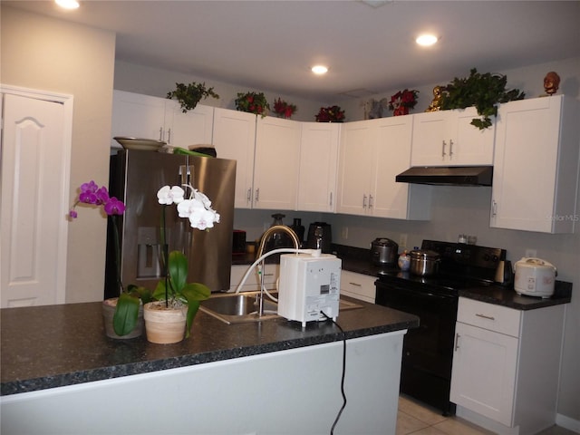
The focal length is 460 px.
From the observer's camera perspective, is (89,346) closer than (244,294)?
Yes

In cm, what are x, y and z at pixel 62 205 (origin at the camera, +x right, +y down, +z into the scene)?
(-145, -8, 294)

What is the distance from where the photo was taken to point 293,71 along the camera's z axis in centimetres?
379

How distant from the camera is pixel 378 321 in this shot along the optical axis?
2008 mm

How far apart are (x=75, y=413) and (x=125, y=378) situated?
161 mm

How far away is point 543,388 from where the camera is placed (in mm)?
3053

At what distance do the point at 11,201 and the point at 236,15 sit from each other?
5.68ft

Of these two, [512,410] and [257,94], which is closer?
[512,410]

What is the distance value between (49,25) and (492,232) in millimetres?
3371

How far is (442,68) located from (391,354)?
2.33m

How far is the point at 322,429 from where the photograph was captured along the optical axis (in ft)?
6.24

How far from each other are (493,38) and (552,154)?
2.66 feet

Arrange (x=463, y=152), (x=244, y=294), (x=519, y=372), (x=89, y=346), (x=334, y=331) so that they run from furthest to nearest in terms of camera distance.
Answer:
(x=463, y=152) → (x=519, y=372) → (x=244, y=294) → (x=334, y=331) → (x=89, y=346)

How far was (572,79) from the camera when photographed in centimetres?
313

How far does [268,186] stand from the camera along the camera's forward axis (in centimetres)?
423

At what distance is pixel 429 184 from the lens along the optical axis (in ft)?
12.1

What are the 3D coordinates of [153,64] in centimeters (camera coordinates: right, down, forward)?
(-113, -127, 384)

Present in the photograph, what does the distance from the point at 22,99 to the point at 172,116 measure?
1.13m

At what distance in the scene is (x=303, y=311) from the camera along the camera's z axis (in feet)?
6.01

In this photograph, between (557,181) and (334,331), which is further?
(557,181)

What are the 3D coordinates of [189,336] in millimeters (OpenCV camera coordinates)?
(-354, 422, 1637)

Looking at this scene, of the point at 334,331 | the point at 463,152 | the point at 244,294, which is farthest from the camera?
the point at 463,152

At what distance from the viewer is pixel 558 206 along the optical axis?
9.70ft
